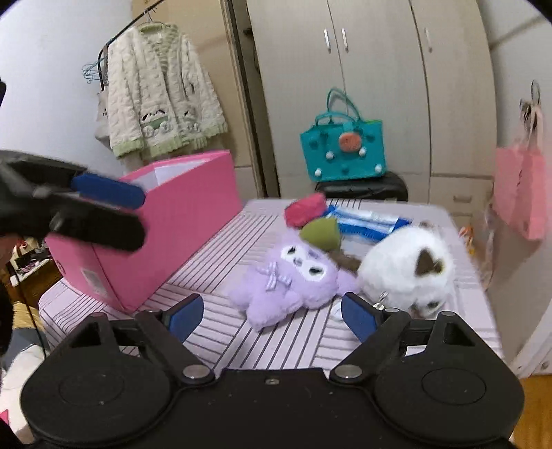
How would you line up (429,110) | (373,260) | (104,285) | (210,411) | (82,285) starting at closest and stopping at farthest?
(210,411) < (373,260) < (104,285) < (82,285) < (429,110)

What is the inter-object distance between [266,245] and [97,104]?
61.35 inches

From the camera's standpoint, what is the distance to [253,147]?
129.0cm

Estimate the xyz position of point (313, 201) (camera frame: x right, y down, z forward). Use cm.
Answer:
(5.8, -5.4, 35.2)

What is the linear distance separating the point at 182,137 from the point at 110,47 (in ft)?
1.882

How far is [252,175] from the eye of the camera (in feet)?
4.439

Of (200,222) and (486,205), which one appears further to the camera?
(486,205)

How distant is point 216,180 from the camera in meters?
0.386

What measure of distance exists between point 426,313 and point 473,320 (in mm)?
58

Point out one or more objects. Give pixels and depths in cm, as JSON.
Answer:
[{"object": "pink box", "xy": [178, 225], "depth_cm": 31.6}, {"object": "white plush", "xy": [403, 265], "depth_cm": 16.9}, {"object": "purple plush", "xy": [293, 279], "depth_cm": 21.5}, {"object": "knitted cardigan", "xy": [163, 93], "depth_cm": 89.4}]

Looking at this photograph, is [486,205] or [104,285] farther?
[486,205]

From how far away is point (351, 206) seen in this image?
412 mm

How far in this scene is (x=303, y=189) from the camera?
117.2cm

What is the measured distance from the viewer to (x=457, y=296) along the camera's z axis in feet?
0.652

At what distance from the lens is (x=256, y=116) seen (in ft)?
4.149

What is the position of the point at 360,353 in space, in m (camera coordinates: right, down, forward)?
(0.025, 0.032, 0.065)

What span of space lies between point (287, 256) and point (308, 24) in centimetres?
107.0

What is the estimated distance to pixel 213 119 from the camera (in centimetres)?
109.4
